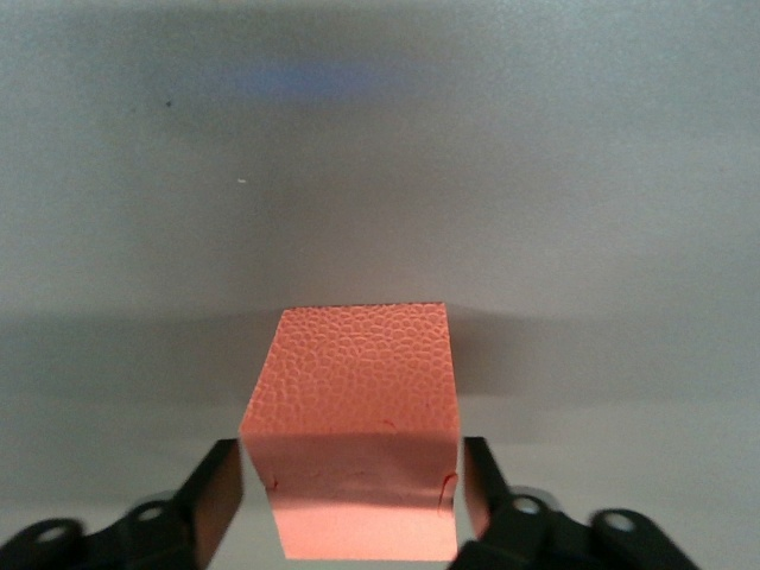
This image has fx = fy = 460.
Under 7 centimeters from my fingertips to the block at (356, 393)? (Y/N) Y
